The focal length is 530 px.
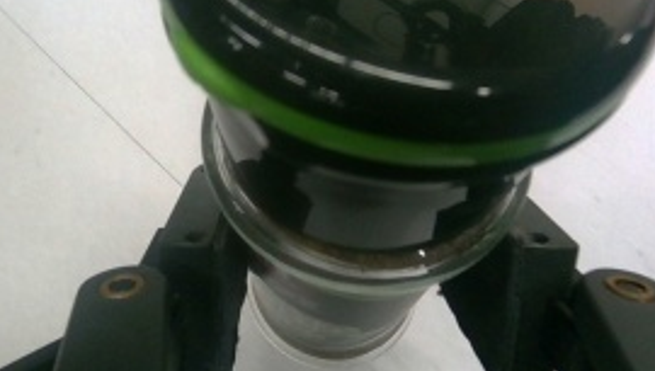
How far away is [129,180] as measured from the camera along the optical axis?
196mm

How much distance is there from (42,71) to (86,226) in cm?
8.4

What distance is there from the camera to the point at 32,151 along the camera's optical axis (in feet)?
0.67

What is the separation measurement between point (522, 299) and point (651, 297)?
0.58 inches

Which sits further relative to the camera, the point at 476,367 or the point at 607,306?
the point at 476,367

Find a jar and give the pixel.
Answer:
[389, 120]

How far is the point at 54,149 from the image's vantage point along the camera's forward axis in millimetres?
204

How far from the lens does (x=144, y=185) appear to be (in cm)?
19.5

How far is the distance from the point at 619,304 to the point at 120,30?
0.23 meters

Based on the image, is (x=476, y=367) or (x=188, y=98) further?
(x=188, y=98)

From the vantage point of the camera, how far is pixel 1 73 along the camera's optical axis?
0.735 feet

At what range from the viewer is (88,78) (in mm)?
221

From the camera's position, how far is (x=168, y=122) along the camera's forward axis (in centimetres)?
20.8

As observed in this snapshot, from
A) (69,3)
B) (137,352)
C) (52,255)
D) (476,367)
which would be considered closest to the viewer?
(137,352)

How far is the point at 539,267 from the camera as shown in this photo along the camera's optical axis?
0.07m

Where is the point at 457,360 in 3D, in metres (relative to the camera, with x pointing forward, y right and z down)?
(0.163, 0.039, 0.052)

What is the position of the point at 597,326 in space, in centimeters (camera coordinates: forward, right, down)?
(6.3, 3.1, 1.6)

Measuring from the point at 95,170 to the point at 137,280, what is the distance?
5.92 inches
